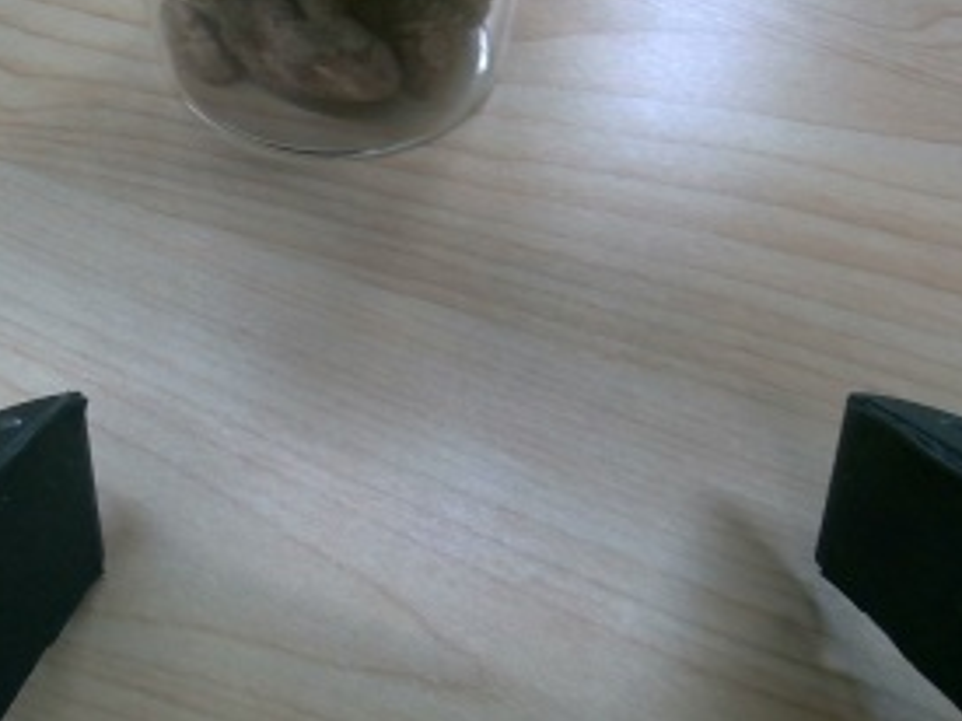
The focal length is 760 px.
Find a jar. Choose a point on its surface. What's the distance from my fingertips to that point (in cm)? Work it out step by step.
Where the fingertips would meet: pixel (454, 414), depth ≈ 11.2 cm
Jar: pixel (330, 47), depth ≈ 11.3 cm
Ahead = object depth - fingertip depth = 11.3 - 11.2 = 0.1 cm
Right of the fingertips ≈ -1.8 cm
Down from the fingertips ≈ -5.5 cm
Distance = √(ahead² + right² + down²) = √(0.1² + (-1.8)² + (-5.5)²) = 5.8 cm
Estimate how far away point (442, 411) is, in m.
0.109
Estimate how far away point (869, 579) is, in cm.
7.8
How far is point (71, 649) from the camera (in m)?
0.091
